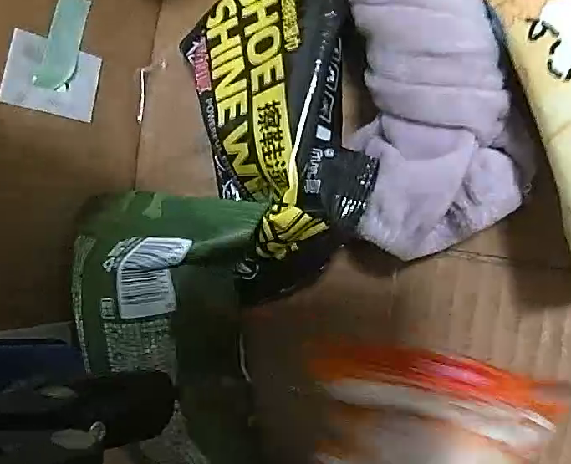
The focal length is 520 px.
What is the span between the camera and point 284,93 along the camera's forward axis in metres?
0.127

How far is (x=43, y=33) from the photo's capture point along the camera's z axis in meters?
0.149

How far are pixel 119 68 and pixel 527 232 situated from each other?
14.8 cm

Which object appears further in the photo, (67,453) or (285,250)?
(285,250)

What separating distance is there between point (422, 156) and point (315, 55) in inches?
1.45

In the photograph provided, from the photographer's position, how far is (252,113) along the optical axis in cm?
13.3

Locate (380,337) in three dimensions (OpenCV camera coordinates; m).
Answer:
(0.028, 0.031, 0.148)

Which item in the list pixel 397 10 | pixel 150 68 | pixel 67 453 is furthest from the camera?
pixel 150 68

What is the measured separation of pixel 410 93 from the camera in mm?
112

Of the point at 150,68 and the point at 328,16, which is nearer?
the point at 328,16

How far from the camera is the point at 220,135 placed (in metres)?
0.140

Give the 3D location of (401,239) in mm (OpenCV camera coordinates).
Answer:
(27, 1, 116)

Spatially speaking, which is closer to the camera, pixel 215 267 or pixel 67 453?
pixel 67 453

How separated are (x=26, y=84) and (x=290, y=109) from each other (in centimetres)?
8.8

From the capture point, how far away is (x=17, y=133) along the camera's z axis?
14.6 cm

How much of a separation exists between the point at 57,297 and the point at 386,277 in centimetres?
10.8

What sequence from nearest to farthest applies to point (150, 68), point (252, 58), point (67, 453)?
point (67, 453) → point (252, 58) → point (150, 68)

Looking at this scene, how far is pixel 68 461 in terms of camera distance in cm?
6.8

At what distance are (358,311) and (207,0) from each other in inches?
5.20

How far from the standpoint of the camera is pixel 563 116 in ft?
0.328

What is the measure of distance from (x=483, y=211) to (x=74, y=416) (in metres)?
0.094

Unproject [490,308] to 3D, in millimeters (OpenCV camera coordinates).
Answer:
(58, 19, 136)

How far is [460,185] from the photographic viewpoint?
107mm
